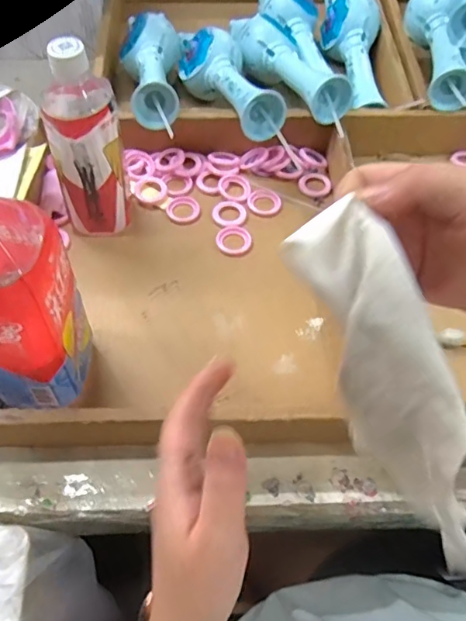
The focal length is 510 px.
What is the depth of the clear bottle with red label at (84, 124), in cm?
48.1
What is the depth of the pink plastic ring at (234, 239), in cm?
53.9
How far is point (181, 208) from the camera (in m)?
0.560
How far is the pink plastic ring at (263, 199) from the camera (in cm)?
57.0
